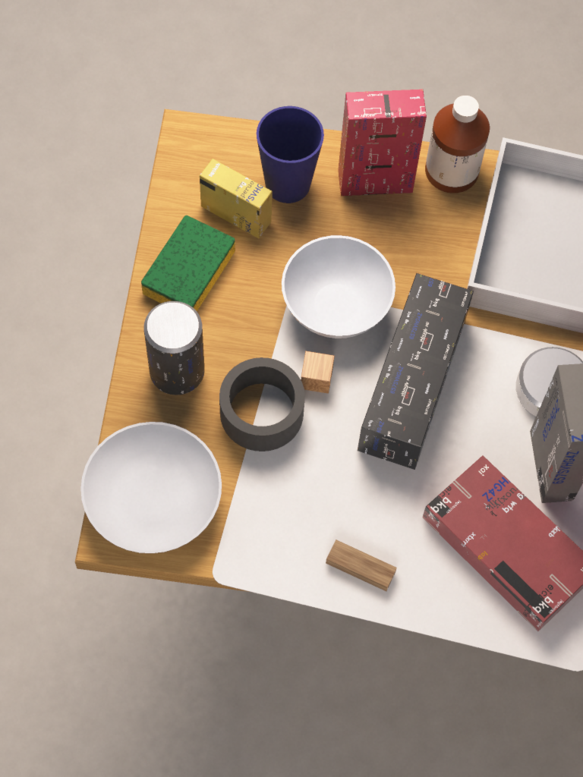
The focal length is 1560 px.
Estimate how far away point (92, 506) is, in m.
1.763
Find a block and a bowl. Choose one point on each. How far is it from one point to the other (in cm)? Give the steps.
Block: at (317, 372), depth ~ 182.9 cm
Bowl: at (338, 286), depth ~ 191.2 cm
Offset in the image plane ~ 11.0 cm
Depth offset = 191.2 - 182.9 = 8.3 cm
Distance = sqrt(offset in the image plane**2 + depth offset**2) = sqrt(11.0**2 + 8.3**2) = 13.8 cm
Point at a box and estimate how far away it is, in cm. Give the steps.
Position in the image: (235, 198)
Edges: (199, 178), (271, 218)
Size in pixels = sqrt((271 - 199)**2 + (218 - 178)**2) = 82 px
True size ~ 10.3 cm
Distance = focal length * true size / size in pixels = 1560 * 10.3 / 82 = 196.0 cm
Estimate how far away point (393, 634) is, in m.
2.506
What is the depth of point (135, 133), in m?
2.891
